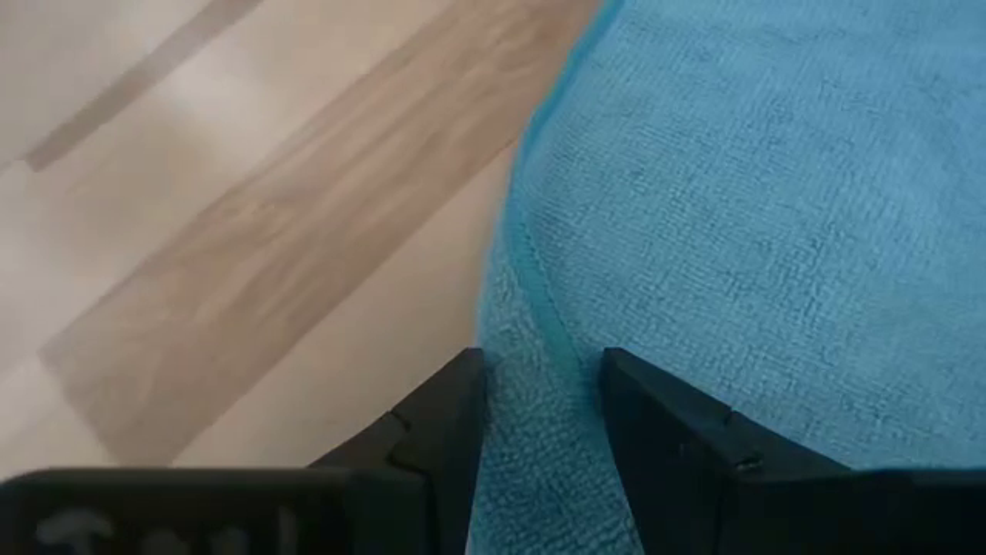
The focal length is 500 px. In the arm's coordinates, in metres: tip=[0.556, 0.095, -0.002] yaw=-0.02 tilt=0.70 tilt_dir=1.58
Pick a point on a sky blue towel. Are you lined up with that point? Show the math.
Sky blue towel: pixel (741, 238)
Where the gripper would land, going straight down: (543, 366)
Offset right in the image ≈ 0.047 m
Offset up in the image ≈ 0.030 m
Image right, in the arm's axes = (cos(yaw), sin(yaw)) = (cos(-0.02), sin(-0.02)) = (1.000, -0.020)
Image up, in the arm's axes = (-sin(yaw), cos(yaw)) = (0.020, 1.000)
Move = offset right × image right + offset up × image up = 0.047 × (1.000, -0.020) + 0.030 × (0.020, 1.000) = (0.048, 0.029) m
Target = tip + move = (0.556, 0.095) + (0.048, 0.029) = (0.604, 0.124) m
Length of the move = √(0.048² + 0.029²) = 0.056 m
Lined up (within 0.02 m)? 0.056 ≥ 0.02, so no
